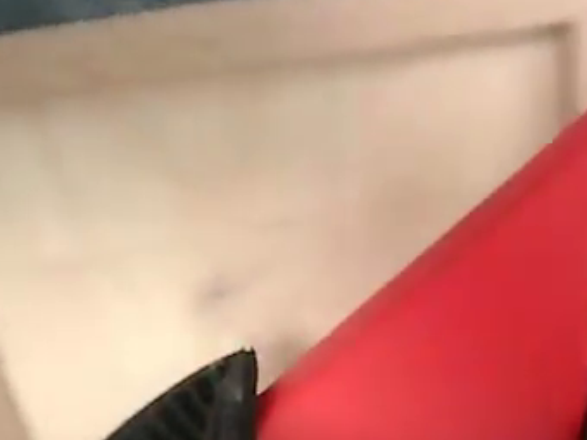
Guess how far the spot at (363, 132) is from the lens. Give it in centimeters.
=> roughly 14.1 centimeters
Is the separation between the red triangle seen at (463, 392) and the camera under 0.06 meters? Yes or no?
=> no
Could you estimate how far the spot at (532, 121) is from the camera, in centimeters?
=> roughly 14.4 centimeters
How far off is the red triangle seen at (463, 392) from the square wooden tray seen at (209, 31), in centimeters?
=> roughly 7.1 centimeters
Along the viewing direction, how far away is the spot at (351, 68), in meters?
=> roughly 0.137 meters
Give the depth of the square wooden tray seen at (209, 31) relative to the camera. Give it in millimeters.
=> roughly 132 millimeters
